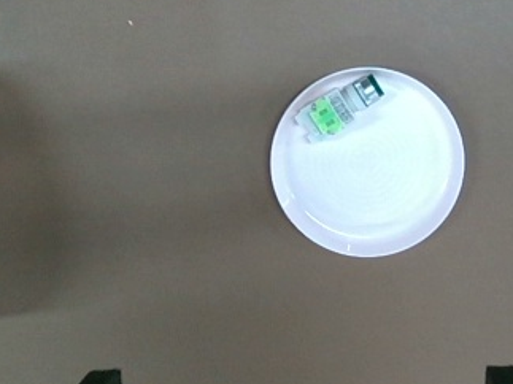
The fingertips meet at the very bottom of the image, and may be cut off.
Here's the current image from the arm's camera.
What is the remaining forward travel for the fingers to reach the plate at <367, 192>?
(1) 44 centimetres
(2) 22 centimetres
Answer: (1) 44 centimetres
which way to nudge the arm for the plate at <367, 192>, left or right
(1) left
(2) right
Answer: (2) right
